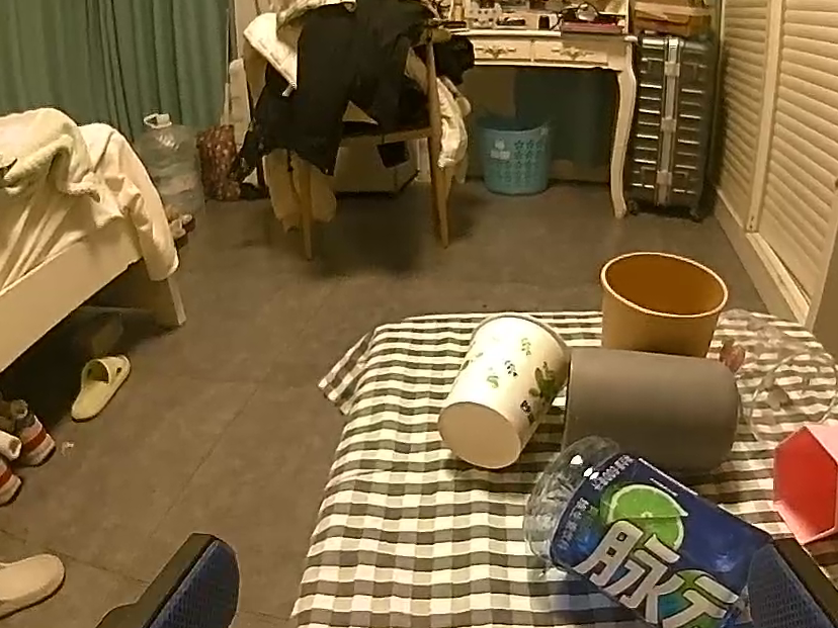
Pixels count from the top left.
[request] Moving the brown cup at column 657, row 323 horizontally to reach the white paper cup at column 516, row 363: right or left?
[a] left
[b] right
[reply] a
[request] If the gripper fingers can only open to 2 centimetres, is the white paper cup at column 516, row 363 too wide to fit between them?
[a] Yes
[b] No
[reply] a
